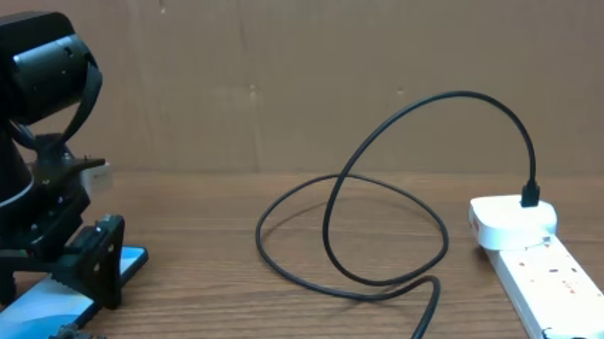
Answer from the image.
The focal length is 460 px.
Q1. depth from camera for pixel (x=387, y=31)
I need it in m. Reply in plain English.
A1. Looking through the camera, pixel (x=387, y=31) is about 0.555 m away.

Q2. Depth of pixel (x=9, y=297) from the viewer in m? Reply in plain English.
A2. The camera is separated from pixel (x=9, y=297) by 0.414 m.

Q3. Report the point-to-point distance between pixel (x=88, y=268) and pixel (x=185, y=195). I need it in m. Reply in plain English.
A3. Measured point to point, pixel (x=88, y=268) and pixel (x=185, y=195) are 0.259 m apart.

